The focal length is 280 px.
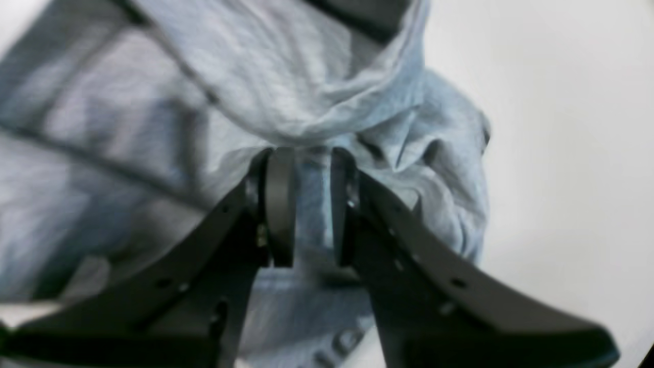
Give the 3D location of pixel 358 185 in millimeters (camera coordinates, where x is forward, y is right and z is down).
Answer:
(91, 10, 0)

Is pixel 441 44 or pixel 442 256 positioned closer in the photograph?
pixel 442 256

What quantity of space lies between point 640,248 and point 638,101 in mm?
138

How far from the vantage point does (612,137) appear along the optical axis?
8.18 inches

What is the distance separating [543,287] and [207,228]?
28.0cm

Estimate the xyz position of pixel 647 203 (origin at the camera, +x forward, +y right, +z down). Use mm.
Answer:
(235, 276, 16)

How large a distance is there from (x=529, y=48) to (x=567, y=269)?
187 mm

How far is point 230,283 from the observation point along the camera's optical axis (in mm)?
75

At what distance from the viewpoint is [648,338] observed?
296 mm

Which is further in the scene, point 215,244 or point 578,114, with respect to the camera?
point 578,114

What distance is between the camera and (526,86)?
18.1 cm

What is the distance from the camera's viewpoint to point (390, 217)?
3.04 inches

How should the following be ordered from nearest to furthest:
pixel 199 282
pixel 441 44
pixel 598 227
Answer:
pixel 199 282, pixel 441 44, pixel 598 227

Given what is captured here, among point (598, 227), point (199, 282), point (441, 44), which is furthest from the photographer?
point (598, 227)

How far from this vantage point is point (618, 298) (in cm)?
26.4

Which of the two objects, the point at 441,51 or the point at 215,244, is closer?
the point at 215,244

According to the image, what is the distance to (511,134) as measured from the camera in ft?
0.61

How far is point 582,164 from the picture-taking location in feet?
0.68

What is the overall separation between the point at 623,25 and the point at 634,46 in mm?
19

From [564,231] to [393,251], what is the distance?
23.2 cm

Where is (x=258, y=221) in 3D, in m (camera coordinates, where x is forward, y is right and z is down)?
(0.090, -0.022, 0.012)

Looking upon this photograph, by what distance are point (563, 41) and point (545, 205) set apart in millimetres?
114

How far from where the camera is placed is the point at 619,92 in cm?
19.9
